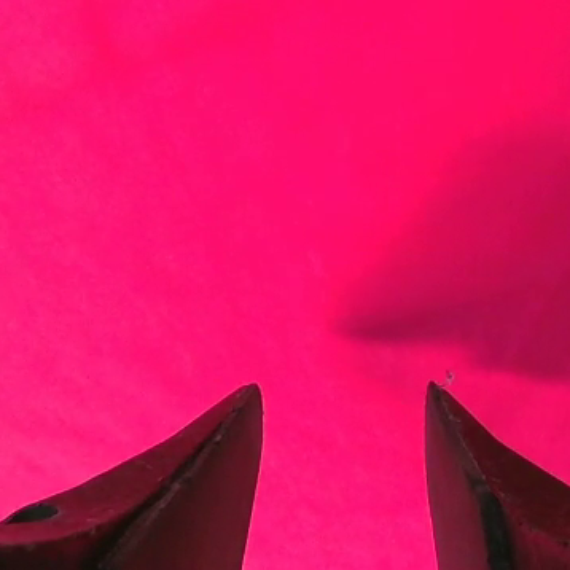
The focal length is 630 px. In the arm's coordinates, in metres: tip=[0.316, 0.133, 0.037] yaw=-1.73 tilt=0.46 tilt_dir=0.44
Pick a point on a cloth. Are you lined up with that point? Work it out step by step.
Cloth: pixel (343, 265)
Spot straight below the gripper: (366, 353)
Offset right in the picture ≈ -0.005 m
Offset up in the picture ≈ 0.026 m
Picture right, in the arm's axes = (cos(yaw), sin(yaw)) = (cos(-1.73), sin(-1.73)) = (-0.159, -0.987)
Picture up, in the arm's axes = (-sin(yaw), cos(yaw)) = (0.987, -0.159)
Move = offset right × picture right + offset up × picture up = -0.005 × (-0.159, -0.987) + 0.026 × (0.987, -0.159) = (0.026, 0.001) m
New position = tip + move = (0.316, 0.133) + (0.026, 0.001) = (0.342, 0.134) m
Distance to move = √(0.026² + 0.001²) = 0.026 m
Lined up (within 0.02 m)? 0.026 ≥ 0.02, so no
